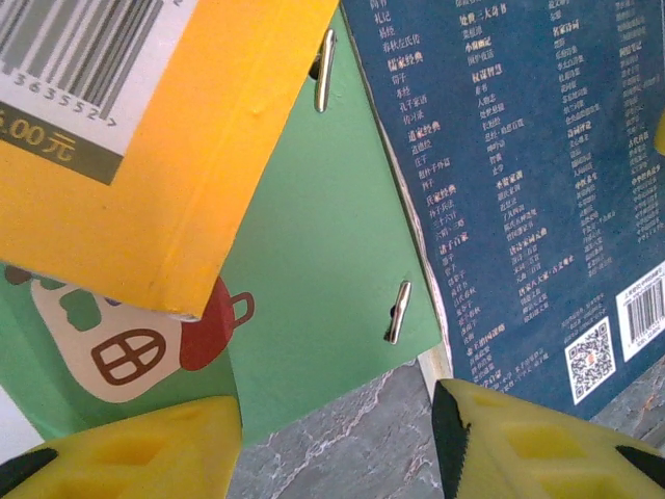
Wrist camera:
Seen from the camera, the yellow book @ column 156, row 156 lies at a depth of 6 centimeters.
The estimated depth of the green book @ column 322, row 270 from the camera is 9 centimeters.
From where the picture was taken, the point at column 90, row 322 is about 7 centimeters away.
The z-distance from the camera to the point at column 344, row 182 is 9 centimeters.
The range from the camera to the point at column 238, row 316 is 9 centimeters.
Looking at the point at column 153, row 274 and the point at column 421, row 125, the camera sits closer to the point at column 153, row 274.
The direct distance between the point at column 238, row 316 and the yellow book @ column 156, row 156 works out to 4 centimeters.
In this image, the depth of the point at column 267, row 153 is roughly 7 centimeters.
